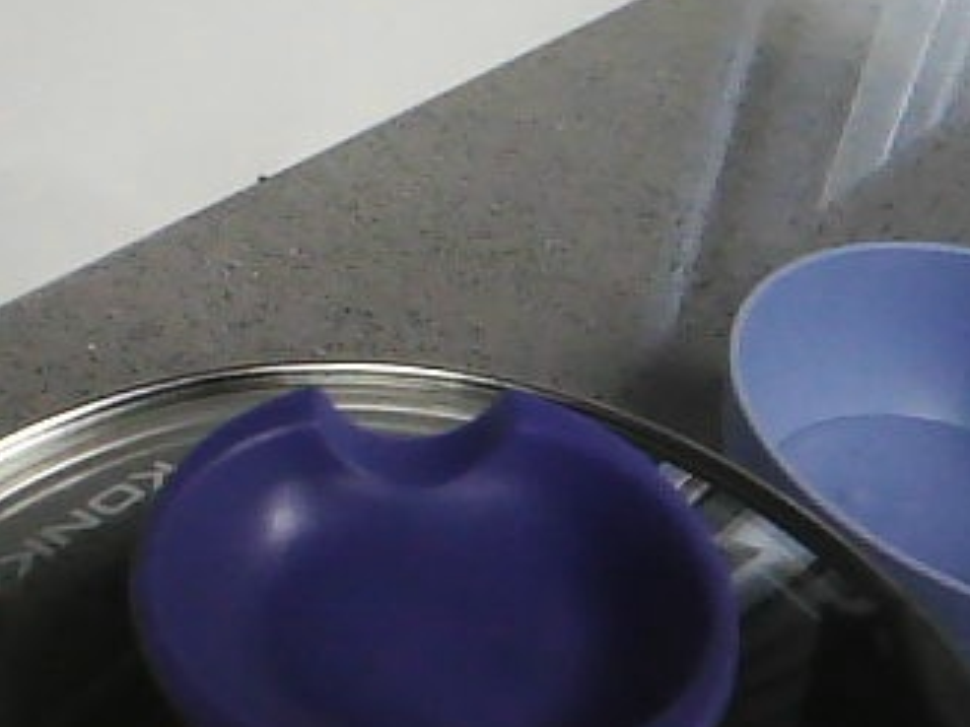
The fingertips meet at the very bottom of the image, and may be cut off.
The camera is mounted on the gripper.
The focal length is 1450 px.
Along the tool's pointing axis, how far past the tip is the blue lid knob @ <433, 610>, in centimetres? approx. 3.6 centimetres
